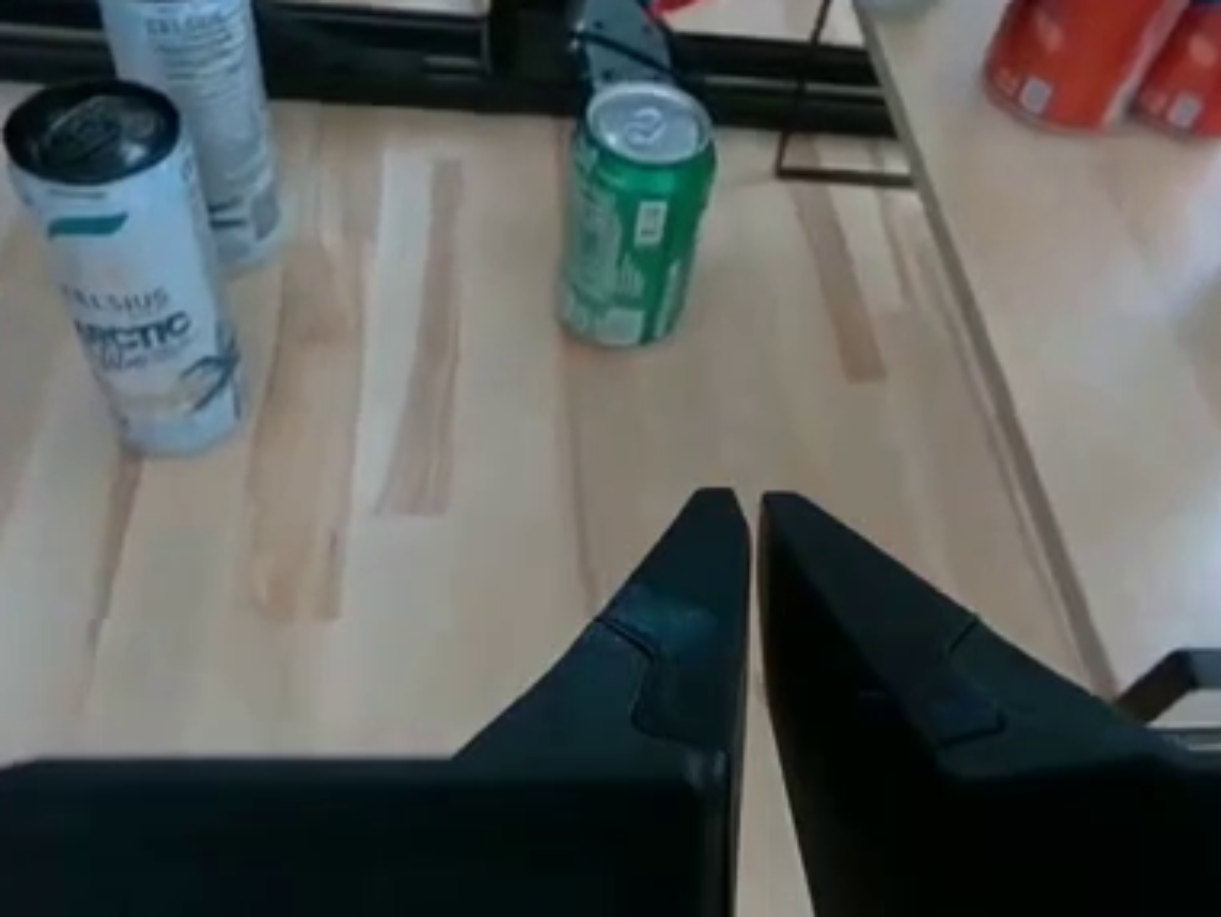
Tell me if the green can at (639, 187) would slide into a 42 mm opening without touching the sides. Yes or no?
no
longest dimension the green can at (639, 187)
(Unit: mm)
127 mm
